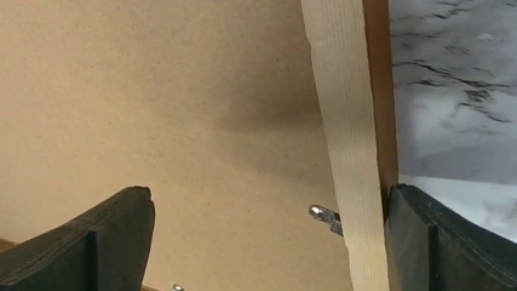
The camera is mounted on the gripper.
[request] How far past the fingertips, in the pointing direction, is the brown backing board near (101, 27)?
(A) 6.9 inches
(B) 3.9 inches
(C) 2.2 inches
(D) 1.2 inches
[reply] C
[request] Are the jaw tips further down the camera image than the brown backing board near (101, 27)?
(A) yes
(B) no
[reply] A
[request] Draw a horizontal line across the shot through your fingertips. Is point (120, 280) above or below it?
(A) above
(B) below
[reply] B
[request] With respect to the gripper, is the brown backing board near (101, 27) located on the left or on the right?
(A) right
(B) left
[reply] B
